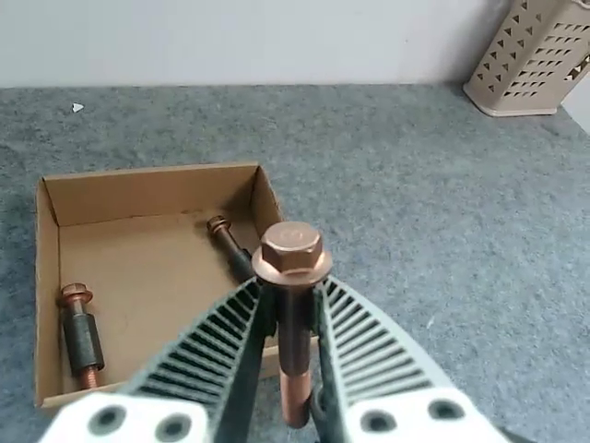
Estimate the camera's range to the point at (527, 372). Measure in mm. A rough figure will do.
Roughly 337 millimeters from the viewpoint.
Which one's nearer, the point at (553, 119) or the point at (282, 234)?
The point at (282, 234) is closer.
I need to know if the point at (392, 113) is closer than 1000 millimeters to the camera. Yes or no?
yes
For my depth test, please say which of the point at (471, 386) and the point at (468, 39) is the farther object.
The point at (468, 39) is further.
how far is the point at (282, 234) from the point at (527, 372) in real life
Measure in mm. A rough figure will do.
roughly 318 millimeters
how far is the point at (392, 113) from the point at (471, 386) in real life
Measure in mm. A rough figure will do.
Somewhere around 335 millimeters.
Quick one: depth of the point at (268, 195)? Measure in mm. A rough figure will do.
The camera is 324 millimeters from the point at (268, 195).
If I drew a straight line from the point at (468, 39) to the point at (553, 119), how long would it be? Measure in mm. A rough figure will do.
roughly 197 millimeters
